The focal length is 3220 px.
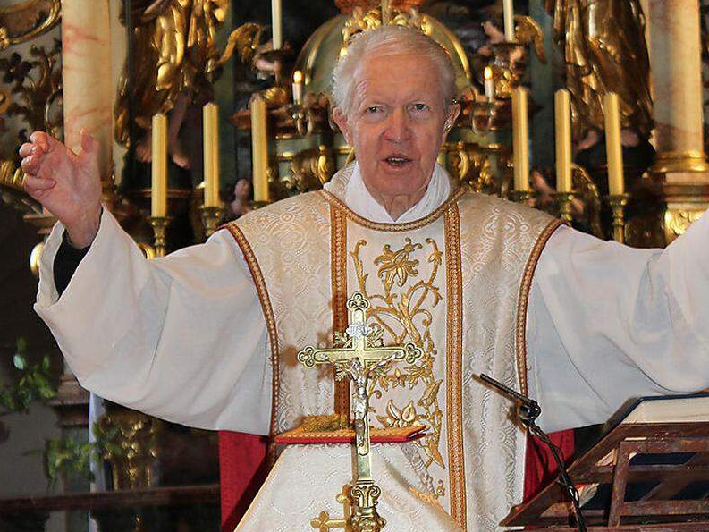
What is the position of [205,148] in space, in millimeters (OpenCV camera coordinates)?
(-551, -432, 11898)

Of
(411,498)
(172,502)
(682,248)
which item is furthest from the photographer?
(172,502)

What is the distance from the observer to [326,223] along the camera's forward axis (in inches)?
315

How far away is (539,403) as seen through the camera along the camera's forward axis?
25.1ft

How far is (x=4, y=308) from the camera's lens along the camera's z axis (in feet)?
44.4

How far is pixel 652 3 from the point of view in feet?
42.0

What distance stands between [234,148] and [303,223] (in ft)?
17.7

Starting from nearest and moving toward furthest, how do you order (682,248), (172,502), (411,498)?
(411,498)
(682,248)
(172,502)

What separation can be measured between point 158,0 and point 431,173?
5.65 m

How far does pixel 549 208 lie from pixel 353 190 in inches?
199

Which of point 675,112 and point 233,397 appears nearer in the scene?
point 233,397

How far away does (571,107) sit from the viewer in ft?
43.4

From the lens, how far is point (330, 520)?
4.61 metres

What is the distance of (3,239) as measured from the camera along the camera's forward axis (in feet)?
44.7

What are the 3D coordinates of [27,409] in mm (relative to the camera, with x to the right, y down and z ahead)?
(-1312, 577, 12933)

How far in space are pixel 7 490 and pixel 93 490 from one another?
722 mm

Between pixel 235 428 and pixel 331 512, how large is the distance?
9.84 feet

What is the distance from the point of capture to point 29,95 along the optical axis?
43.3ft

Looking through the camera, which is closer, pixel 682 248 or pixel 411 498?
pixel 411 498

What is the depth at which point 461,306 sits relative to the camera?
779 cm

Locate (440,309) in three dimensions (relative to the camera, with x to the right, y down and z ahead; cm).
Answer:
(21, 11, 781)

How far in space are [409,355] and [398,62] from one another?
2.50 m

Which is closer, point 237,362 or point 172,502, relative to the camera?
point 237,362
